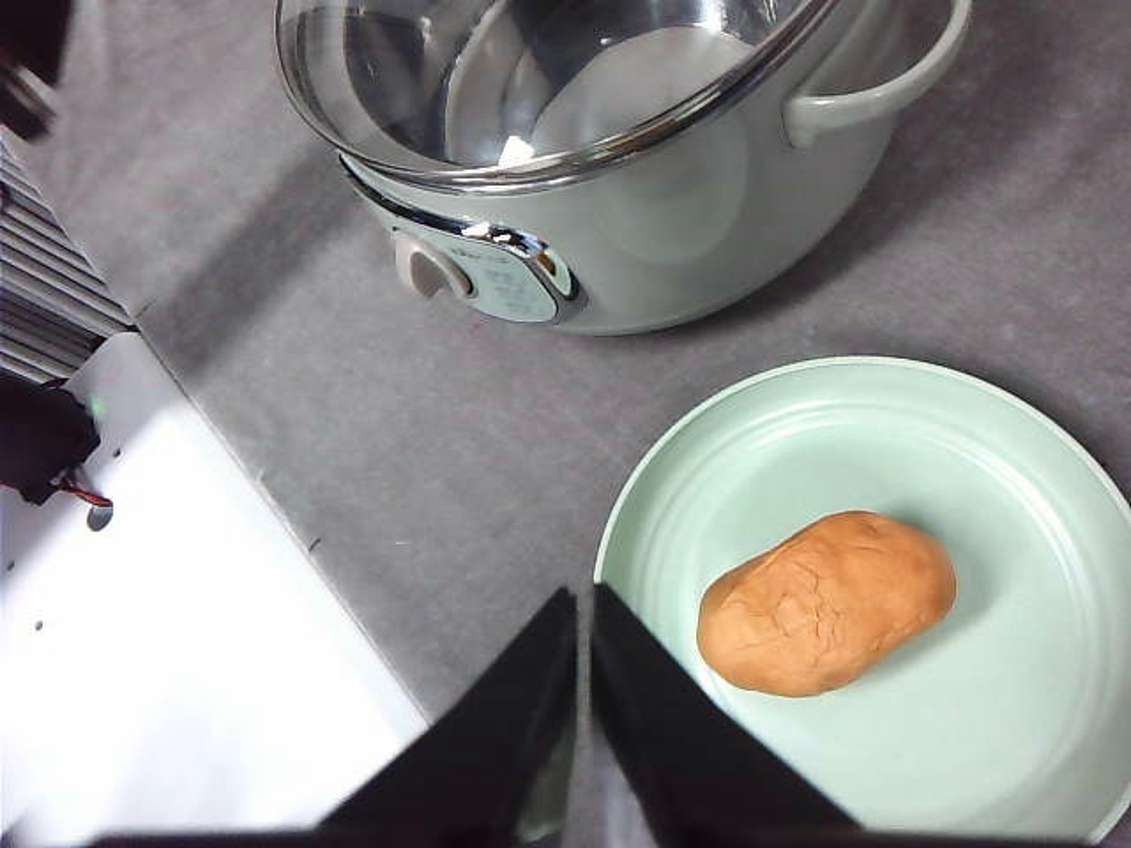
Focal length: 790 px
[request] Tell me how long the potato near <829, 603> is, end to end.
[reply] 8.9 cm
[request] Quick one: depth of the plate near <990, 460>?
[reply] 31.0 cm
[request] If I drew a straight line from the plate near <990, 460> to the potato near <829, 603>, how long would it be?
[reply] 9.8 cm
